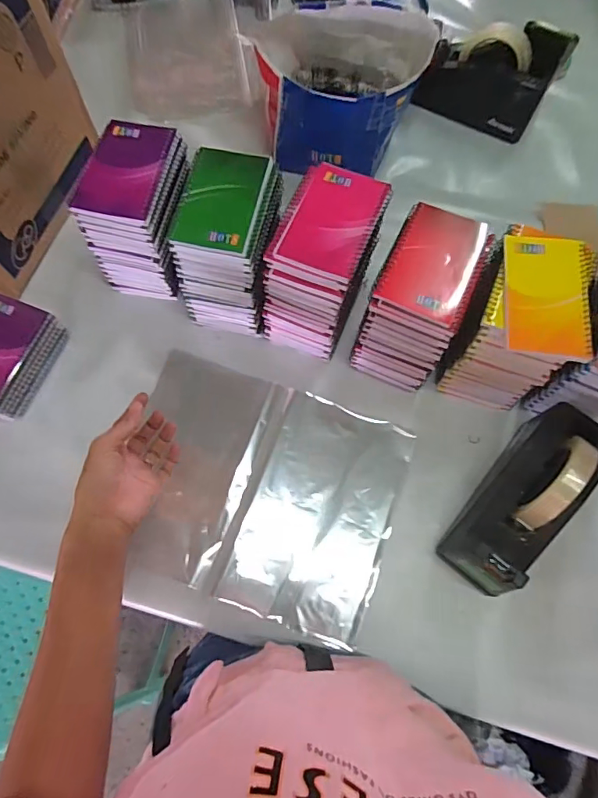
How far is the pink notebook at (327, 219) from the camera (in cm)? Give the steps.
Opposite edges: (352, 171), (300, 279)
Actual span ≈ 12.5 cm
Span in the image = sqrt((352 - 300)^2 + (279 - 171)^2) = 120 px
Focal length ≈ 470 px
Distance from the camera = focal length * actual span / span in the image = 470 * 12.5 / 120 = 49.0 cm
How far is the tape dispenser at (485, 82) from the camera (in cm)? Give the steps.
Opposite edges: (437, 46), (546, 91)
Actual span ≈ 17.5 cm
Span in the image = sqrt((546 - 437)^2 + (91 - 46)^2) = 118 px
Distance from the camera = focal length * actual span / span in the image = 470 * 17.5 / 118 = 69.7 cm
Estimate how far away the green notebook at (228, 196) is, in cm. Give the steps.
Opposite edges: (241, 153), (208, 250)
Actual span ≈ 11.0 cm
Span in the image = sqrt((241 - 208)^2 + (250 - 153)^2) = 102 px
Distance from the camera = focal length * actual span / span in the image = 470 * 11.0 / 102 = 50.7 cm
